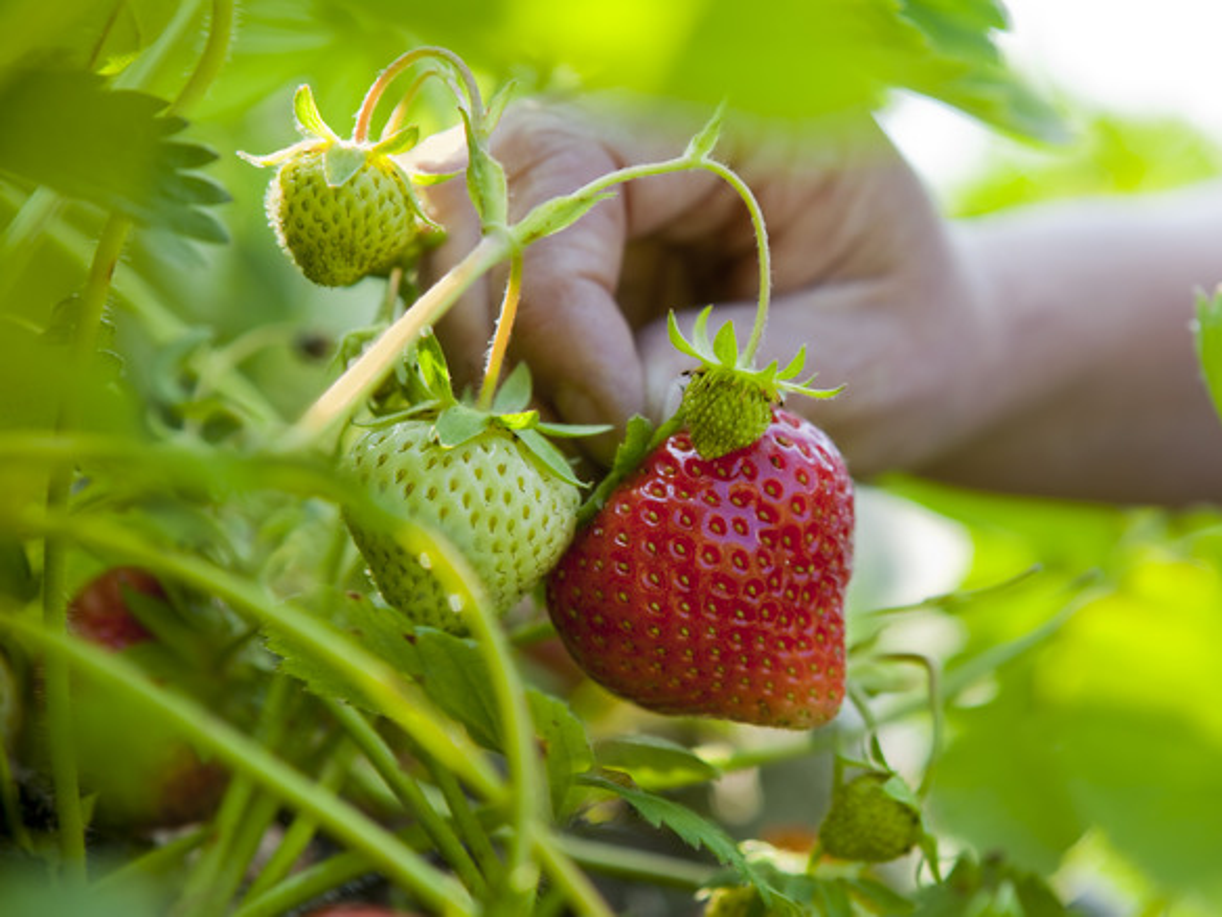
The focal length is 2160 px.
Would a 5 cm slot accommodate the red strawberry at <716, 580> widthwise?
yes
What's the grasp width for the green strawberry at <463, 511> in cm?
roughly 2.6 cm
distance camera the red strawberry at <716, 580>
[cm]
It's 25.9 cm away.
Estimate how far from the lens the green strawberry at <463, 511> is. [cm]
Somewhere near 23.5 cm.
How far is the green strawberry at <463, 511> from the red strawberry at <716, 580> in cm?
Looks like 3.6 cm.
